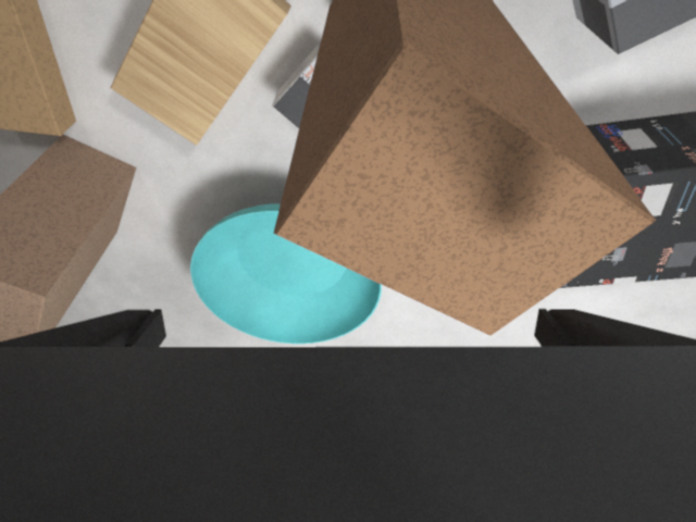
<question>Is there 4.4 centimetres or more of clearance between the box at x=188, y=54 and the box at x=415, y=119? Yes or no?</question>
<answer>no</answer>
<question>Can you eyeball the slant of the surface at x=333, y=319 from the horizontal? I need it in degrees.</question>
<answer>54°</answer>
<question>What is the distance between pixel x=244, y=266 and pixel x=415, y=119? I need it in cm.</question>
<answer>34.6 centimetres</answer>
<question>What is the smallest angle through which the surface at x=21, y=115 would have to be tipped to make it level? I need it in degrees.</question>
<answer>0°</answer>
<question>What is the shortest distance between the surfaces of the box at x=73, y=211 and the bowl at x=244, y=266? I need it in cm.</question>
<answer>6.4 centimetres</answer>
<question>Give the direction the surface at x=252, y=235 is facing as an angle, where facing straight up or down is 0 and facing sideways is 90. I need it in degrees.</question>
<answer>0°</answer>
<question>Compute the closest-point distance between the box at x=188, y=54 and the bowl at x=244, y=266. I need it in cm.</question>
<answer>5.5 centimetres</answer>
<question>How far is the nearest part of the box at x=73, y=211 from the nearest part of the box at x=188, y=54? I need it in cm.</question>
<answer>6.2 centimetres</answer>
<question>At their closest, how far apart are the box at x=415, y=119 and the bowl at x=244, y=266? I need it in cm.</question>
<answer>11.3 centimetres</answer>
